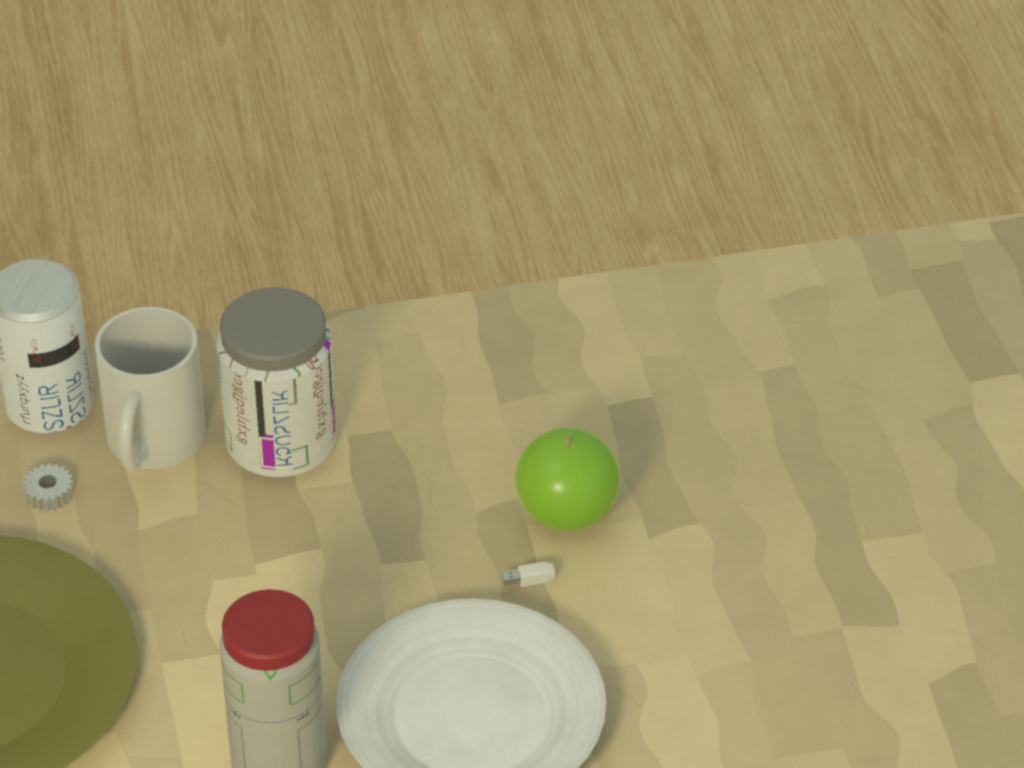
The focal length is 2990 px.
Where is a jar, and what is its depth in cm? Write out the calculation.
Location: (272, 682)
Endpoints: (223, 682), (321, 676)
Size in pixels = √((321 − 223)² + (682 − 676)²) = 98 px
True size ≈ 6.3 cm
Depth = focal length × true size / size in pixels = 2990 × 6.3 / 98 = 192.2 cm
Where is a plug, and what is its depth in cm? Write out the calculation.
Location: (529, 574)
Endpoints: (502, 579), (554, 570)
Size in pixels = √((554 − 502)² + (579 − 570)²) = 53 px
True size ≈ 3.7 cm
Depth = focal length × true size / size in pixels = 2990 × 3.7 / 53 = 208.7 cm
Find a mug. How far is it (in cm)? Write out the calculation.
Location: (151, 387)
Endpoints: (141, 307), (161, 468)
Size in pixels = √((161 − 141)² + (468 − 307)²) = 162 px
True size ≈ 11.8 cm
Depth = focal length × true size / size in pixels = 2990 × 11.8 / 162 = 217.8 cm
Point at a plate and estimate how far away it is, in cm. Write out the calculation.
Location: (471, 691)
Endpoints: (339, 683), (603, 683)
Size in pixels = 603 − 339 = 264 px
True size ≈ 17.9 cm
Depth = focal length × true size / size in pixels = 2990 × 17.9 / 264 = 202.7 cm
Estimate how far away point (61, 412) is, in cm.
219.7
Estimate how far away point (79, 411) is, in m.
2.209
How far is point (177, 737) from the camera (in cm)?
201.4
